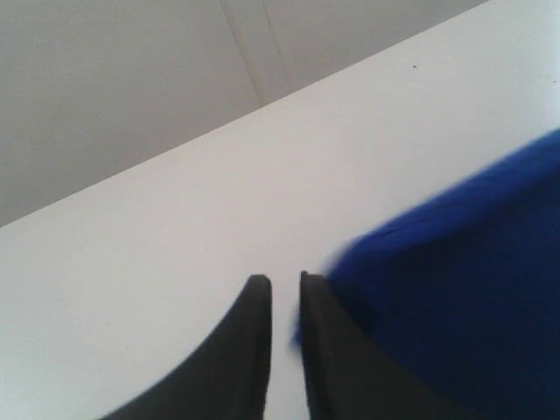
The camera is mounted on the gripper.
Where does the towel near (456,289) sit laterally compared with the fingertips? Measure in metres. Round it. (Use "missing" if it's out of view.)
Right: 0.08 metres.
